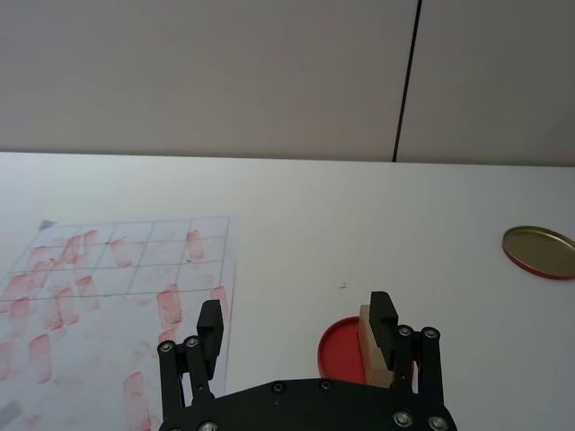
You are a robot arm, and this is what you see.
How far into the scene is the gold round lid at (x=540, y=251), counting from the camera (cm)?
~31.4cm
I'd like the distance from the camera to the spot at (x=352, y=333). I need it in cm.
~25.6cm
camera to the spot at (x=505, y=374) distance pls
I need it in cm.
~23.9cm
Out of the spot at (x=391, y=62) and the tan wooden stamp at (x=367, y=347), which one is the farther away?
the spot at (x=391, y=62)
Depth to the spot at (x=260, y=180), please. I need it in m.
~0.413m
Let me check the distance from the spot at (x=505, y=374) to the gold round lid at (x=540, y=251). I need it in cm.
~13.3cm
